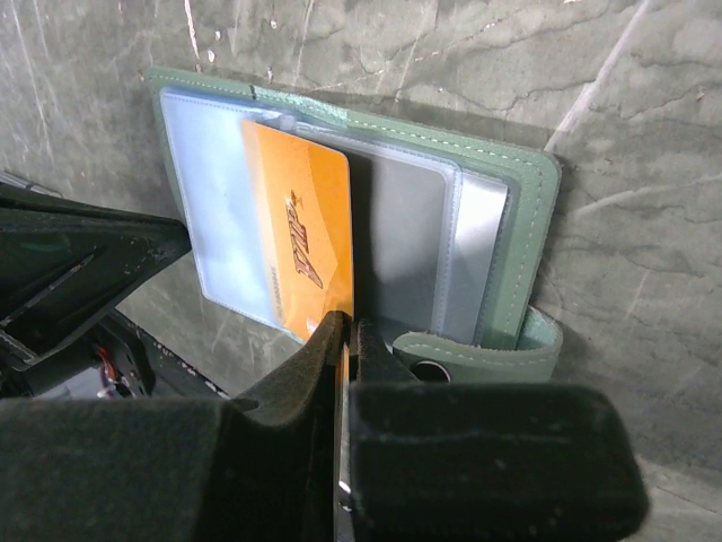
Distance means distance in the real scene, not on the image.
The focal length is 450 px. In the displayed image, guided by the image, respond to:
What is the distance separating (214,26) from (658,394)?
0.559 feet

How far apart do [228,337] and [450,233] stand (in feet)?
0.540

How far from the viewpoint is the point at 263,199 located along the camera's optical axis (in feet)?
0.511

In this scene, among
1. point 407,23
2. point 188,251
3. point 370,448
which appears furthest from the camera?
point 188,251

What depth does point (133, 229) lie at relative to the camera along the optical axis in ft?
0.635

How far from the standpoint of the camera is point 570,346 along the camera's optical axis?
114mm

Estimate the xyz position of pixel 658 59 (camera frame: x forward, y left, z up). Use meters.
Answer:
(0.080, -0.052, 0.038)

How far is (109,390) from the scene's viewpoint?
466mm

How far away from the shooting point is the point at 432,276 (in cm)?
12.7

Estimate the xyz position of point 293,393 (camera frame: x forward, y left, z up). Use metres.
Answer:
(0.081, 0.014, -0.023)

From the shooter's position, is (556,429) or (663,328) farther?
(663,328)

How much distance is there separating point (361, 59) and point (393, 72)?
11 millimetres

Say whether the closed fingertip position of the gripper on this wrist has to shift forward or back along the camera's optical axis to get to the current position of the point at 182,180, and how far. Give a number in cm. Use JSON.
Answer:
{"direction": "forward", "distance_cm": 3.3}

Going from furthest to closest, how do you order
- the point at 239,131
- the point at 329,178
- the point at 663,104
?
the point at 239,131
the point at 329,178
the point at 663,104

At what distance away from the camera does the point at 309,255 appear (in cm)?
15.0

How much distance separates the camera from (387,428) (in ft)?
0.104

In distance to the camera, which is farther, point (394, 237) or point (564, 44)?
point (394, 237)

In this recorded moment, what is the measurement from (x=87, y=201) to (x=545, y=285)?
298 millimetres

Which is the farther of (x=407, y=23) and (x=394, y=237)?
(x=394, y=237)

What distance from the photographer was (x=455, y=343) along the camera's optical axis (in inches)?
4.83

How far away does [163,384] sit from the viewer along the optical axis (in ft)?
1.154

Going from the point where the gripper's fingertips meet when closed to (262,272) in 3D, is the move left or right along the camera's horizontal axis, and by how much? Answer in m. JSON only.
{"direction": "left", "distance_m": 0.040}

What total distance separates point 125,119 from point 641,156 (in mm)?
219

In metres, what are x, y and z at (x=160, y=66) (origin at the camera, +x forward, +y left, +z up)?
(0.177, 0.084, 0.081)

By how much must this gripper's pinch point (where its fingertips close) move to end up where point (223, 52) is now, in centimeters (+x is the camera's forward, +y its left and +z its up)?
(0.1, 4.7, 9.0)

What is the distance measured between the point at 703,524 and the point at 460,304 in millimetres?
82

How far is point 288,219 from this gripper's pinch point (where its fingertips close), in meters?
0.041
